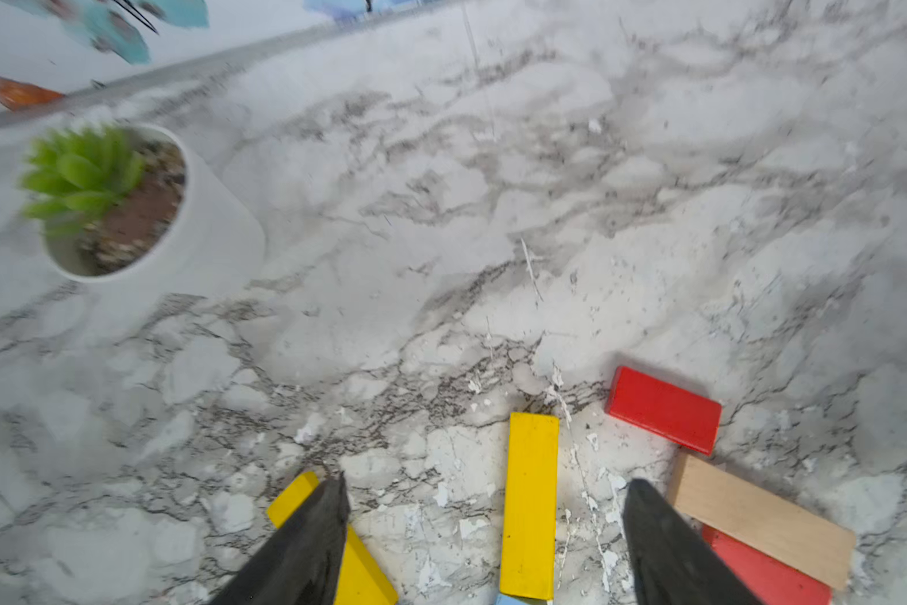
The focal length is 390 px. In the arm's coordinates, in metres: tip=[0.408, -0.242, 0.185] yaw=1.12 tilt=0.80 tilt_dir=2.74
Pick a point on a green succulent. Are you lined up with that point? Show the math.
Green succulent: pixel (85, 164)
Where the gripper would land if lowered straight down: (489, 446)
Gap right in the image ~ -0.201 m
Gap up in the image ~ 0.133 m
Image right, in the arm's axes = (cos(yaw), sin(yaw)) = (cos(1.12), sin(1.12)) = (0.436, 0.900)
Image up, in the arm's axes = (-sin(yaw), cos(yaw)) = (-0.900, 0.436)
Move = gap right * image right + gap up * image up = -0.201 * (0.436, 0.900) + 0.133 * (-0.900, 0.436) = (-0.207, -0.123) m
New position = tip + move = (0.408, -0.242) + (-0.207, -0.123) = (0.201, -0.365) m
Length of the move = sqrt((-0.207)**2 + (-0.123)**2) = 0.241 m
Lined up (within 0.02 m)? 0.241 >= 0.02, so no
